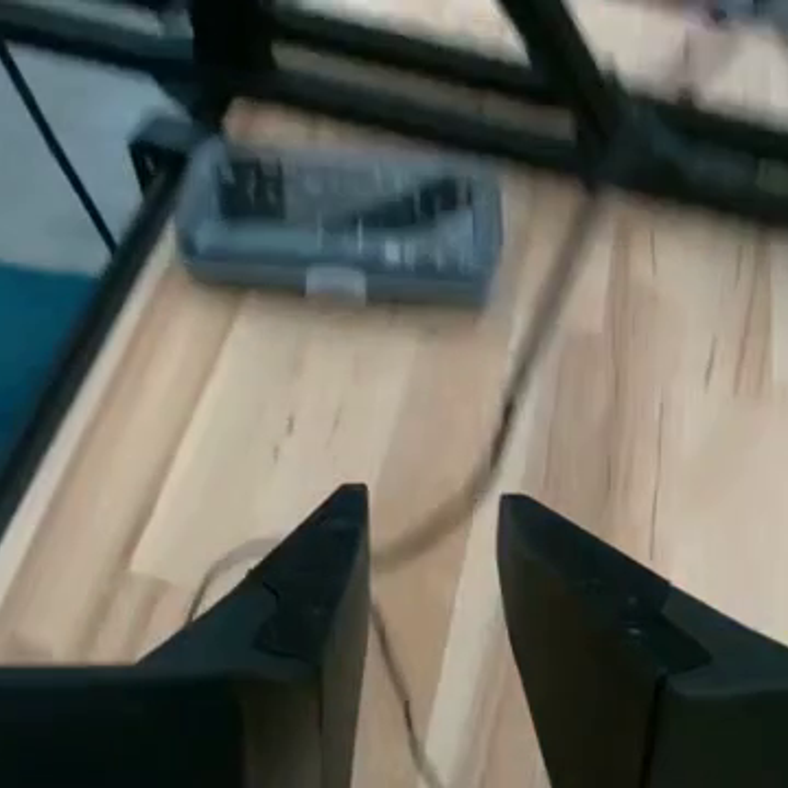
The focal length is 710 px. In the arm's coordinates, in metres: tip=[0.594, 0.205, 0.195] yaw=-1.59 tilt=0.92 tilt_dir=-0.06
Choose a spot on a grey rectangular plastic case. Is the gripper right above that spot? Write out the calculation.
Grey rectangular plastic case: pixel (414, 263)
Going straight down, the gripper lands at: (375, 706)
Error right in the image ≈ 0.017 m
Error up in the image ≈ 0.189 m
Image right, in the arm's axes = (cos(yaw), sin(yaw)) = (cos(-1.59), sin(-1.59)) = (-0.019, -1.000)
Image up, in the arm's axes = (-sin(yaw), cos(yaw)) = (1.000, -0.019)
Move = error right * image right + error up * image up = 0.017 * (-0.019, -1.000) + 0.189 * (1.000, -0.019) = (0.189, -0.021) m
New position = tip + move = (0.594, 0.205) + (0.189, -0.021) = (0.783, 0.184) m
Distance to move = sqrt(0.189^2 + (-0.021)^2) = 0.190 m
Lined up (within 0.02 m)? 0.190 >= 0.02, so no
